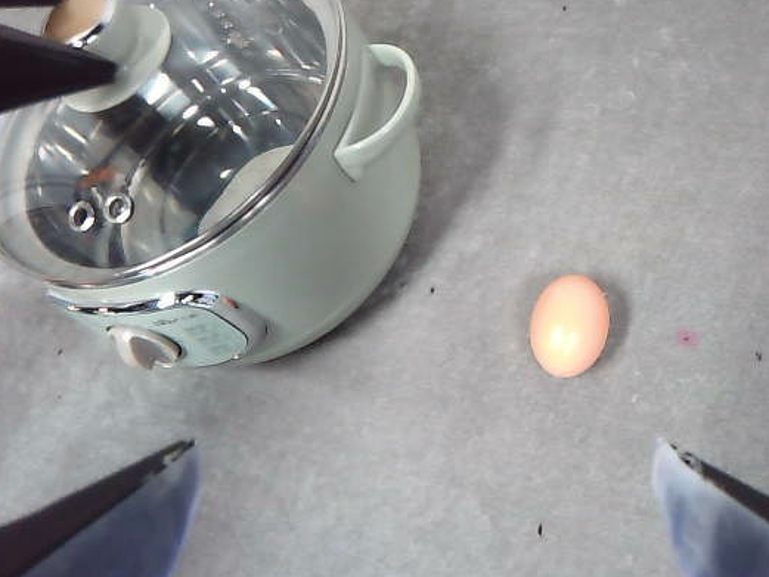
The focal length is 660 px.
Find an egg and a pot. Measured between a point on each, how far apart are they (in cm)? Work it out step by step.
Egg: pixel (567, 325), depth: about 35.7 cm
Pot: pixel (328, 258), depth: about 37.2 cm
Offset in the image plane: about 13.6 cm
Depth offset = 37.2 - 35.7 = 1.5 cm
Distance = sqrt(offset in the image plane^2 + depth offset^2) = sqrt(13.6^2 + 1.5^2) = 13.7 cm
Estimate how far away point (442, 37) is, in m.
0.518
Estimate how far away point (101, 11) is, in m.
0.326
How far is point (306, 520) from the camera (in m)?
0.399
